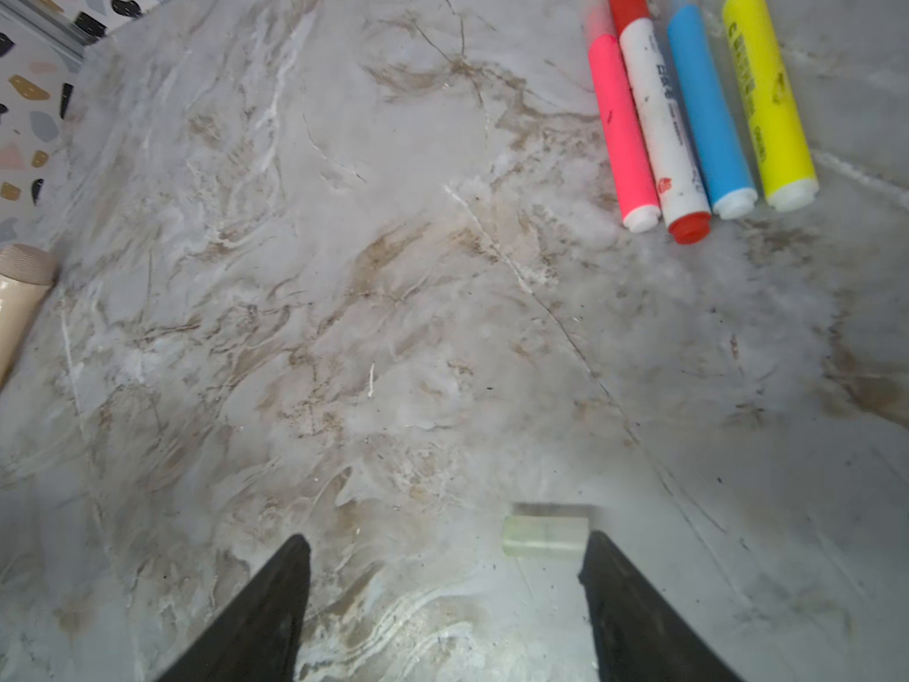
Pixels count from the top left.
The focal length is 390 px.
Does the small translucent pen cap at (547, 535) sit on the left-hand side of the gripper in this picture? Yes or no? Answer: No
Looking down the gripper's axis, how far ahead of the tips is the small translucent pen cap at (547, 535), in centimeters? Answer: 4.9 centimeters
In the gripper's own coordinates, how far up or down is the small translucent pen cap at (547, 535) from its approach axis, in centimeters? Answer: Down by 5.6 centimeters
